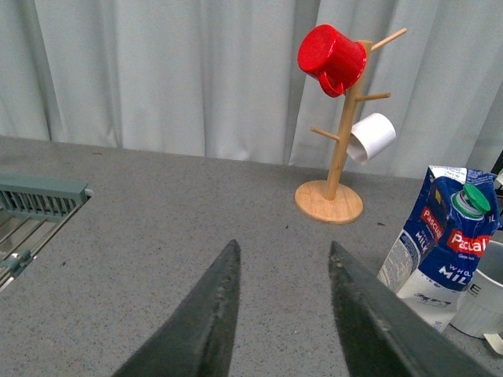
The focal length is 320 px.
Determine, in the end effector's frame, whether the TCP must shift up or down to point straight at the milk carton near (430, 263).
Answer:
down
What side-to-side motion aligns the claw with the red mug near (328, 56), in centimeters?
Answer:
right by 8.9
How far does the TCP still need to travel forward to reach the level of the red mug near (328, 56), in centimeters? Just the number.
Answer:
35.3
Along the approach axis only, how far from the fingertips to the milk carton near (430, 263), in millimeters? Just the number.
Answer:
160
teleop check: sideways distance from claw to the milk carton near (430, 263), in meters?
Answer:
right by 0.173
